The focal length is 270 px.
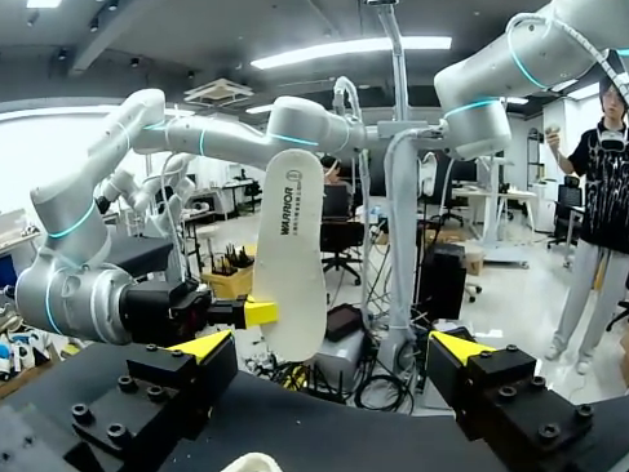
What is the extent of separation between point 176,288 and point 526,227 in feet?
16.863

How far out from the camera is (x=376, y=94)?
5162 mm

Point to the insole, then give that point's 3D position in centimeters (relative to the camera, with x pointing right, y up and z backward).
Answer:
(289, 261), at (-2.7, -2.8, -30.0)

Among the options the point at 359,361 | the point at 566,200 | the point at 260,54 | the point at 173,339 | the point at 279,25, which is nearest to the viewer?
the point at 173,339

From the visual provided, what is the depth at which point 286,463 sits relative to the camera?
0.816 feet

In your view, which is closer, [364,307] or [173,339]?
[173,339]

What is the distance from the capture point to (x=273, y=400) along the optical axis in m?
0.364

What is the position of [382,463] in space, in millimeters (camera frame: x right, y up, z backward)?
(77, -278, -238)

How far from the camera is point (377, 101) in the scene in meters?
5.199

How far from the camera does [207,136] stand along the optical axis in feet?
1.771

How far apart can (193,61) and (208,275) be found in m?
4.068

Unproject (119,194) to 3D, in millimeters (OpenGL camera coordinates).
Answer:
(-1008, 216, -1133)

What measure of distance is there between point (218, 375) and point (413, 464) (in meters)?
0.306

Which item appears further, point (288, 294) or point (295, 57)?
point (295, 57)

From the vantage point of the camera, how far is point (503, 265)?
8.544 ft

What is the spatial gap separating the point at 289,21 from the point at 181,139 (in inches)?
148.54

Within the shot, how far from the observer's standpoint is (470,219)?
13.718ft

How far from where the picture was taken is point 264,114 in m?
6.259
